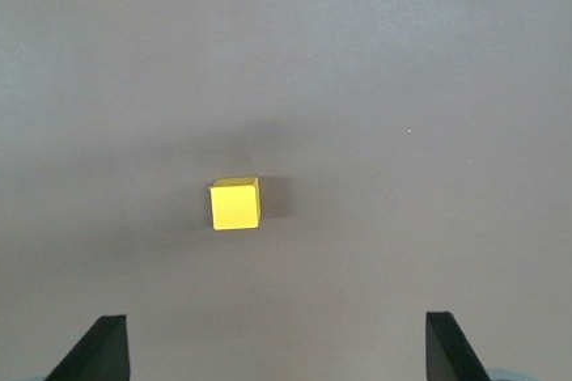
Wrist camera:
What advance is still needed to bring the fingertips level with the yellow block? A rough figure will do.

Something like 40 centimetres.

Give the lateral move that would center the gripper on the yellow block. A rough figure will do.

Best guess: 7 centimetres left.

